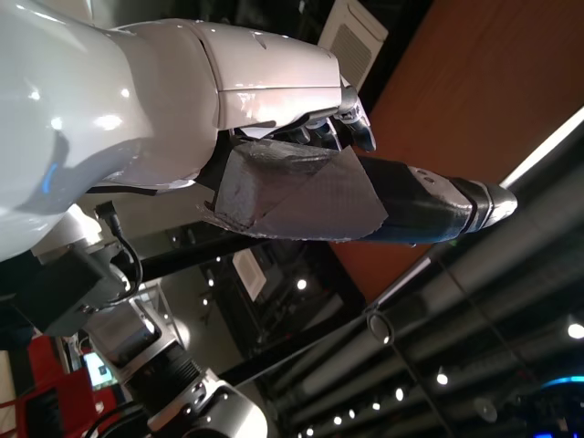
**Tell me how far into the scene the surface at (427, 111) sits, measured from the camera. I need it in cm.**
59.0 cm.

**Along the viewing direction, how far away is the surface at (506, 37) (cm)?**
46.7 cm.

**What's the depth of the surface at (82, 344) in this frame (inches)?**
118.3 in.

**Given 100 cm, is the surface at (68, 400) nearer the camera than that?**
No.

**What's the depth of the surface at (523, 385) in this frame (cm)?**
306.9 cm.

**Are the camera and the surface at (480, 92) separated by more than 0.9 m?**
No.

